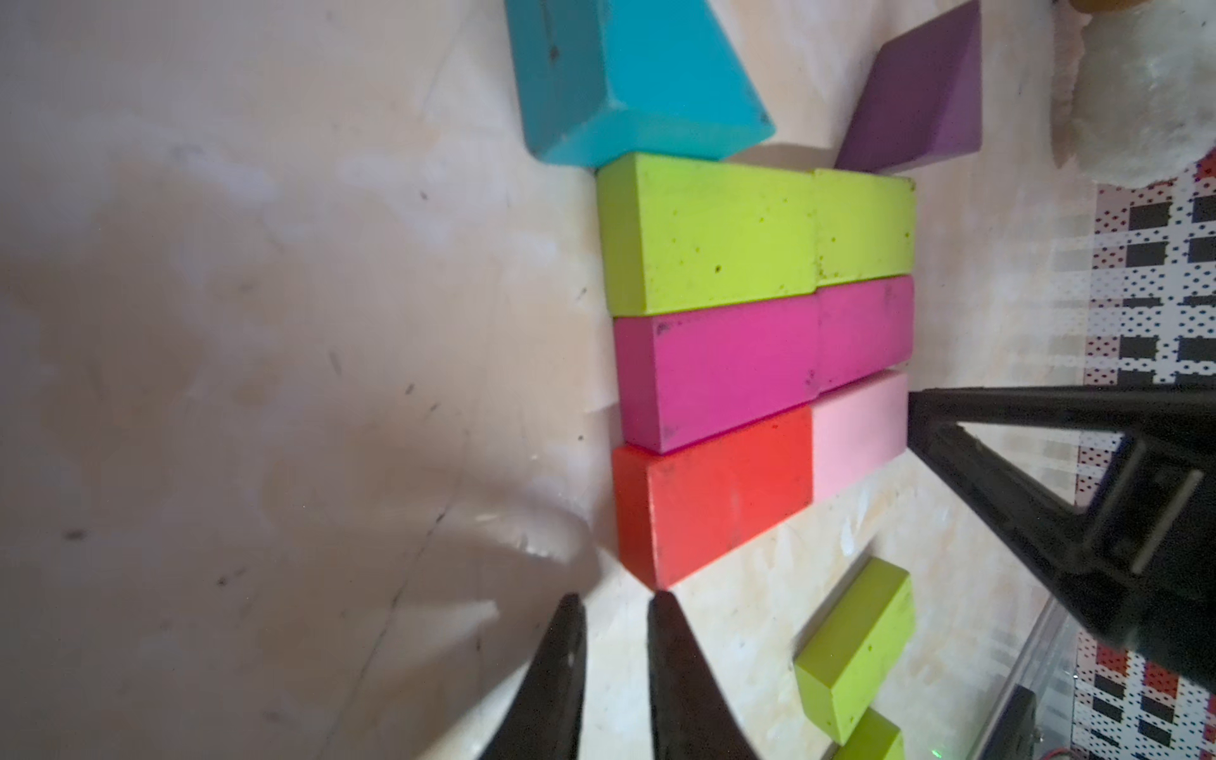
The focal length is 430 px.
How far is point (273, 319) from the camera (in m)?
0.065
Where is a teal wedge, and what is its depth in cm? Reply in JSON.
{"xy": [632, 80], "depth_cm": 6.3}
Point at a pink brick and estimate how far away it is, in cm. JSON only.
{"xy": [855, 434], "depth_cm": 13.7}
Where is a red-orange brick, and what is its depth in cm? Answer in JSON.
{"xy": [711, 493], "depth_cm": 10.2}
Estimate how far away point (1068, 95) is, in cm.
27.8
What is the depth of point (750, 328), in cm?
10.4
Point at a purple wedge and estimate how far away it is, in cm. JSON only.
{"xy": [914, 99], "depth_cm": 13.1}
